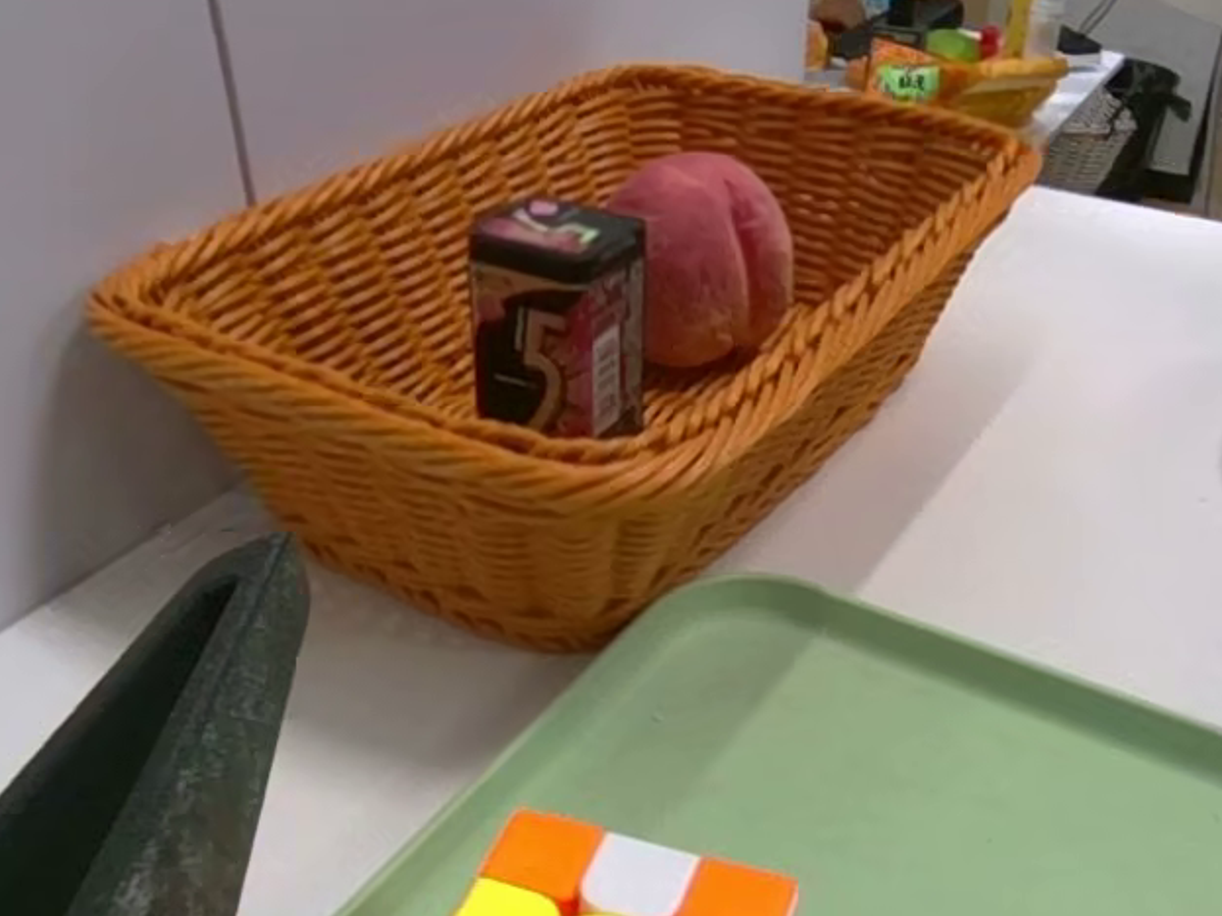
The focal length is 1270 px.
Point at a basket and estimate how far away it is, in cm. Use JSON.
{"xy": [293, 312], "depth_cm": 41.3}
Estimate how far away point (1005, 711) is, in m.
0.34
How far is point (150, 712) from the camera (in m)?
0.10
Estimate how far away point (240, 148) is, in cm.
39.7
